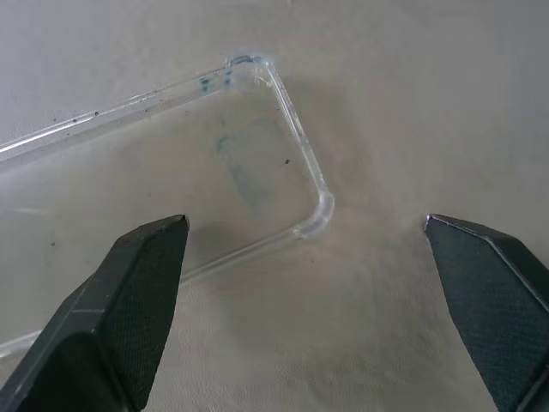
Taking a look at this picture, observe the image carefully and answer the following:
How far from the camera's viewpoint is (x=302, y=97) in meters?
0.117

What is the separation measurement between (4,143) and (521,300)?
15.7 centimetres

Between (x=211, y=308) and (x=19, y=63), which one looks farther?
(x=19, y=63)

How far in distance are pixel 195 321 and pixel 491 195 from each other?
0.328ft

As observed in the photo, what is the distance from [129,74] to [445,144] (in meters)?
0.114

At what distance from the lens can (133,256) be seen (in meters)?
0.069

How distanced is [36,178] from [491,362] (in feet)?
0.462

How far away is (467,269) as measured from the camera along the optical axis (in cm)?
8.1

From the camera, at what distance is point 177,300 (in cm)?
10.2

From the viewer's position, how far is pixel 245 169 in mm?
111

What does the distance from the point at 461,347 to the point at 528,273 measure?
41mm

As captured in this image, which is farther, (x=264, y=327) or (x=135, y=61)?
(x=135, y=61)

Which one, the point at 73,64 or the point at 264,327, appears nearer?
the point at 264,327

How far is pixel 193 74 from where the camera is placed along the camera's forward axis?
0.400ft

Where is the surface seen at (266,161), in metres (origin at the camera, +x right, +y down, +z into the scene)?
(-0.003, -0.015, 0.111)

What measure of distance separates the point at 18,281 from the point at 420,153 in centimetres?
13.4

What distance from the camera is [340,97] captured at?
11.7 cm

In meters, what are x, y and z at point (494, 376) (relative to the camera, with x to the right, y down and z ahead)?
(0.046, 0.035, 0.069)

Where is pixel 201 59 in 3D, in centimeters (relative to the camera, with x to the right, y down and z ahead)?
(-2.7, -5.4, 12.3)

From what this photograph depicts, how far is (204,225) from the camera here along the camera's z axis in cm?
10.7

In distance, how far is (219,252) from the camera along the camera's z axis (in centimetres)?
10.5
